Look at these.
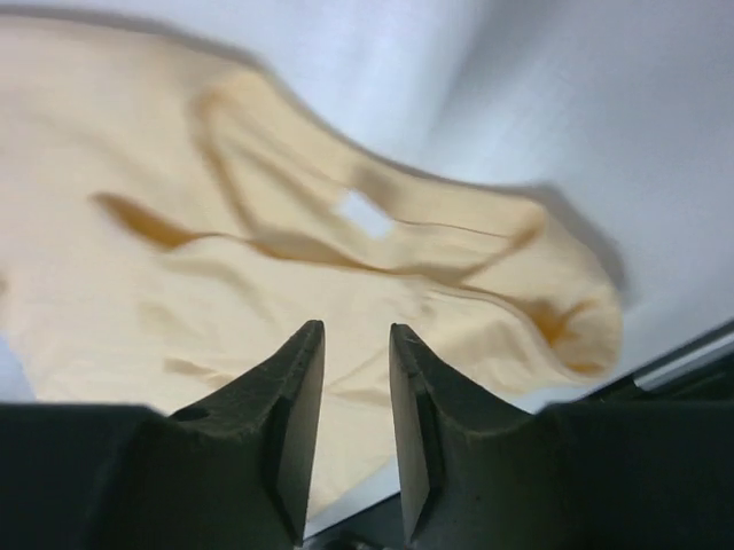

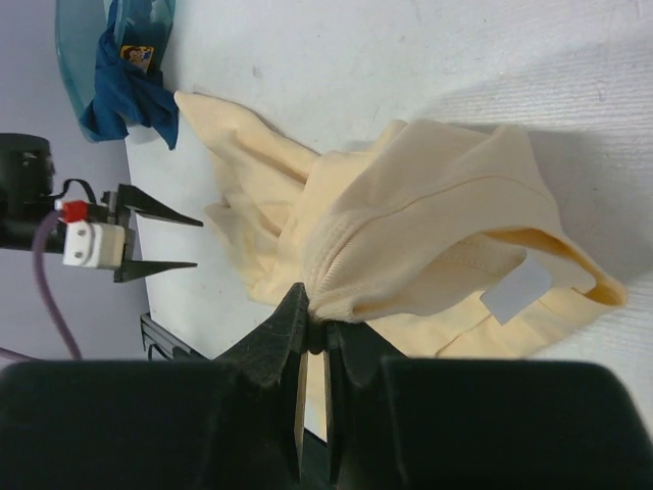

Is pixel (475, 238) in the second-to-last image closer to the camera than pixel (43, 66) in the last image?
Yes
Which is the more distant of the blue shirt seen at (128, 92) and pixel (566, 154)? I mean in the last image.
blue shirt seen at (128, 92)
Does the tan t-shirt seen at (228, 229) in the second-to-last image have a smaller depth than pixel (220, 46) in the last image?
Yes
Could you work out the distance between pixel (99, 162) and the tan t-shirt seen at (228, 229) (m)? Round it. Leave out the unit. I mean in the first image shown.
0.07
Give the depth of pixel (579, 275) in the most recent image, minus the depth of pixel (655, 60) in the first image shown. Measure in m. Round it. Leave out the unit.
0.10
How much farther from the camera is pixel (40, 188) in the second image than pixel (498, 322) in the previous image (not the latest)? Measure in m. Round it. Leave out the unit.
0.16
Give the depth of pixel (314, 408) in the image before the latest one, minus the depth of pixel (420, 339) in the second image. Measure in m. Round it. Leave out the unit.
-0.22
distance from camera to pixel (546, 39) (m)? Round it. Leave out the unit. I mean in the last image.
0.24
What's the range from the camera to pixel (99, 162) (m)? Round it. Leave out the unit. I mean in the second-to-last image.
0.23
